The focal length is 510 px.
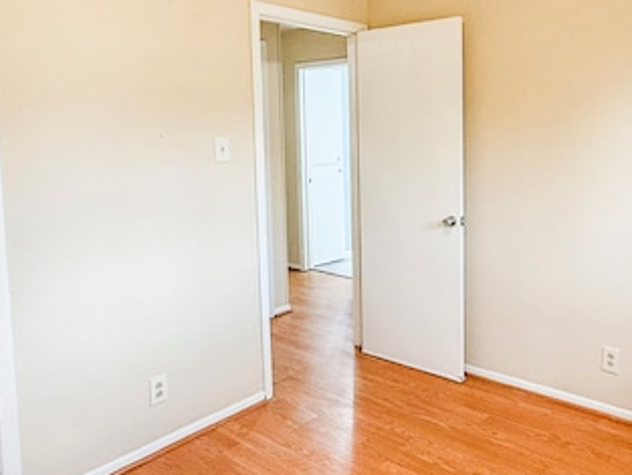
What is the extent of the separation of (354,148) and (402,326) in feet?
3.76

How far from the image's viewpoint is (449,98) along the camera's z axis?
265 centimetres

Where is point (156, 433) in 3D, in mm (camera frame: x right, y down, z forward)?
(-650, 837, 2641)

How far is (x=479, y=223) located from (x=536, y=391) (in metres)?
0.93

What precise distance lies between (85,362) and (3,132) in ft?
3.09

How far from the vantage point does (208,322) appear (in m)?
2.74

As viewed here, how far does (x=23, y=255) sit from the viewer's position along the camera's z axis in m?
2.18

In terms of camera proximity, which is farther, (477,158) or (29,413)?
(477,158)

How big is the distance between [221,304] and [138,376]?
0.45 m

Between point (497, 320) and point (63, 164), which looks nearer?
point (63, 164)

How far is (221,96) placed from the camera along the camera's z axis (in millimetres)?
2574

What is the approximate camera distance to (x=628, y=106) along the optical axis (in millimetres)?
2036

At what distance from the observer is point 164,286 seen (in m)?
2.57

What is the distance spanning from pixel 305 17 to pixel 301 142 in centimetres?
239

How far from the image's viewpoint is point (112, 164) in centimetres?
233

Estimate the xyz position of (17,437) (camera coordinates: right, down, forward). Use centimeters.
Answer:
(-102, 69, 226)

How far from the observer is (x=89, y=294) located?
2.36 metres

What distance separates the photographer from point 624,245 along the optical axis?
218cm

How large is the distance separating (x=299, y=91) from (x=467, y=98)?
269cm

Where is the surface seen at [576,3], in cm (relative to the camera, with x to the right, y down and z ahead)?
(124, -112, 213)
